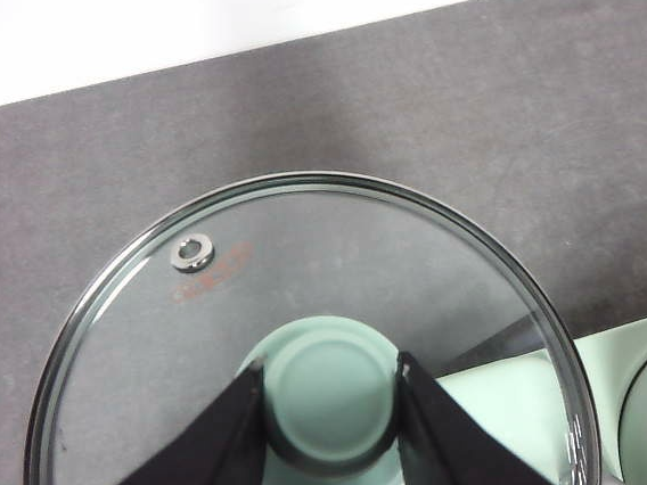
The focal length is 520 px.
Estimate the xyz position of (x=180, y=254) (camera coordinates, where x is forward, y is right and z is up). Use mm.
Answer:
(156, -43, -4)

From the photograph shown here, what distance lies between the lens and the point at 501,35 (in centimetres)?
45.8

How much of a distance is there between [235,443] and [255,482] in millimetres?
22

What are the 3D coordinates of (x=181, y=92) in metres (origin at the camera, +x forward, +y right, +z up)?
(0.440, -0.119, 0.126)

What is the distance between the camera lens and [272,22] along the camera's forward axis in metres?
0.46

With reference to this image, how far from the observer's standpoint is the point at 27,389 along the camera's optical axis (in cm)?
35.5

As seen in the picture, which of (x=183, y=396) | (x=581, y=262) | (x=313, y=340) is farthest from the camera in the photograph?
(x=581, y=262)

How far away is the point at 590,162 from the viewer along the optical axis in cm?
41.1

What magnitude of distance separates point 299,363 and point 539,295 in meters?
0.09

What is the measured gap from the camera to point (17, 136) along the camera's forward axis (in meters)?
0.43

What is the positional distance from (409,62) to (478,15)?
0.270 ft

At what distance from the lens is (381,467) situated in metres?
0.11

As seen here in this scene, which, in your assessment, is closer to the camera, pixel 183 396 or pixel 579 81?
pixel 183 396

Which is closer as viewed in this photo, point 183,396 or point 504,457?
point 504,457

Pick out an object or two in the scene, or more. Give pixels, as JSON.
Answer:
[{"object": "steel-rimmed glass", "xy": [301, 262]}]

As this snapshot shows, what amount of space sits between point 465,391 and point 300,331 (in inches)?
6.72

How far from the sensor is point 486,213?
15.61 inches

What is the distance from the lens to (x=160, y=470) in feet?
0.25
